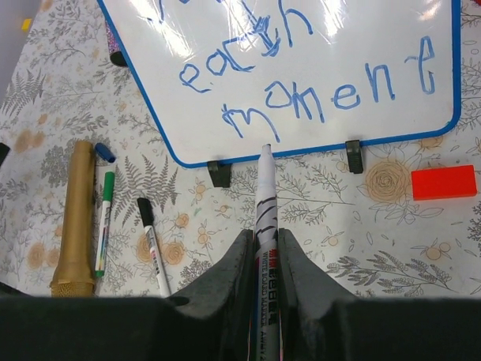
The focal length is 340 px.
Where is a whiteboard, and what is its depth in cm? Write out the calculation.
Location: (302, 75)
Edges: (137, 83), (459, 83)
Size in the image = 459 - 137 = 322 px
Real size ~ 30.2 cm
Distance from the camera = focal length * real size / size in the image = 340 * 30.2 / 322 = 31.9 cm
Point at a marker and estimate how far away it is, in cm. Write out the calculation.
Location: (110, 177)
Edges: (99, 277), (110, 171)
Size in the image = sqrt((110 - 99)**2 + (277 - 171)**2) = 107 px
Real size ~ 14.2 cm
Distance from the camera = focal length * real size / size in the image = 340 * 14.2 / 107 = 45.1 cm
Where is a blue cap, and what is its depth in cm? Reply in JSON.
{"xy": [103, 150], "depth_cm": 48.9}
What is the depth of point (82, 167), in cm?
48.1
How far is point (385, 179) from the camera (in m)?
0.328
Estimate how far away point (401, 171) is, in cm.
32.4
